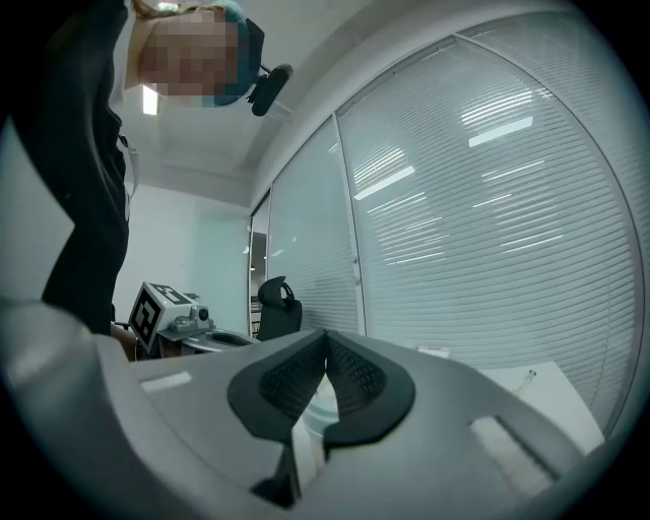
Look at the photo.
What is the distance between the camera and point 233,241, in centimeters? Looks like 209.9 centimeters.
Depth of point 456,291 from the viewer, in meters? It's 0.396 meters away.
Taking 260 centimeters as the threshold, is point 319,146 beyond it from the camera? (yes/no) No
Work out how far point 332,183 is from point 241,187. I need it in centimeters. Close to 223.4 centimeters.
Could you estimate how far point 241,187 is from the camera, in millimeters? 2316 millimeters from the camera.
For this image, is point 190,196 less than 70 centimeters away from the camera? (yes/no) No
